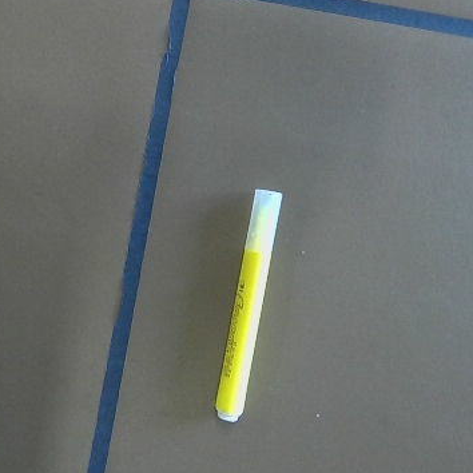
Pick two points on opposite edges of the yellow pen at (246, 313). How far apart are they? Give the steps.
Actual size ≈ 13.2 cm
Opposite edges: (227, 420), (268, 191)
Apparent size = √((268 - 227)² + (420 - 191)²) = 233 px
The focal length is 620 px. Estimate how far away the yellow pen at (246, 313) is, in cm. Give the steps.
Depth = focal length · actual size / apparent size = 620 · 13.2 / 233 = 35.1 cm
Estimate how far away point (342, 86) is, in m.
0.361
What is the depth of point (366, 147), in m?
0.360
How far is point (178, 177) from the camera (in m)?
0.362
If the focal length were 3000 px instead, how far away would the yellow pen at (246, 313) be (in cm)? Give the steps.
Depth = focal length · actual size / apparent size = 3000 · 13.2 / 233 = 170.0 cm
